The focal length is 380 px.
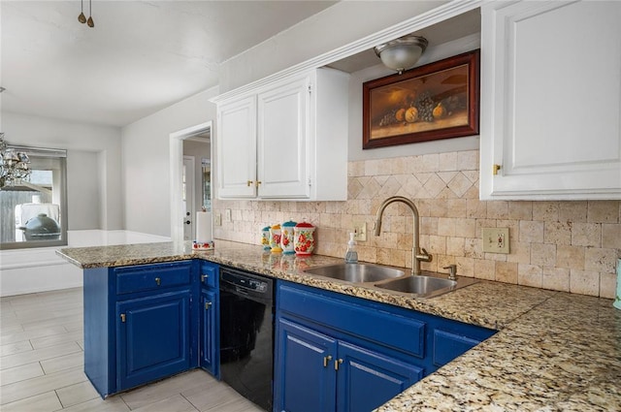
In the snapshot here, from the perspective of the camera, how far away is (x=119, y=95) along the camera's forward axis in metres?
4.30

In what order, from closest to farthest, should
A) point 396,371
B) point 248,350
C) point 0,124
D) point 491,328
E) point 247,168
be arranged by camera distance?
point 491,328 < point 396,371 < point 248,350 < point 247,168 < point 0,124

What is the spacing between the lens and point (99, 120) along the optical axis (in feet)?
18.0

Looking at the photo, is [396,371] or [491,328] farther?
[396,371]

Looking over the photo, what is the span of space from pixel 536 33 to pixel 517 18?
10 cm

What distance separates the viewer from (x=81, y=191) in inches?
231

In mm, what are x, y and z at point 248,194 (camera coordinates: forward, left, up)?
(2803, 456, 86)

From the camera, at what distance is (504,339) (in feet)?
3.37

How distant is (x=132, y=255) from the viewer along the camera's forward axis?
2508mm

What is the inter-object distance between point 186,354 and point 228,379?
1.30ft

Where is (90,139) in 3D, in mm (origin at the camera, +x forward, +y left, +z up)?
(5703, 3313, 1009)

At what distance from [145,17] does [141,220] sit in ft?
11.4

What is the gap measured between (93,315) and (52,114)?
3898mm

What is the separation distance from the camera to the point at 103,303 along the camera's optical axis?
7.68 ft

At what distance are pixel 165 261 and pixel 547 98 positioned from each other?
2.27 meters

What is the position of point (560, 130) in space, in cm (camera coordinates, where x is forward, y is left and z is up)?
(133, -88, 27)

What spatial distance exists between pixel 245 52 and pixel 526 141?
2493 millimetres

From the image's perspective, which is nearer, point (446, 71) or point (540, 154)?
point (540, 154)

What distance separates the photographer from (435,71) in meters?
1.98

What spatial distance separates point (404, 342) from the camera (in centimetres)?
145

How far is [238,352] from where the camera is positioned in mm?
2328

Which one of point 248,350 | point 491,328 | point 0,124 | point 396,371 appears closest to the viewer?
point 491,328
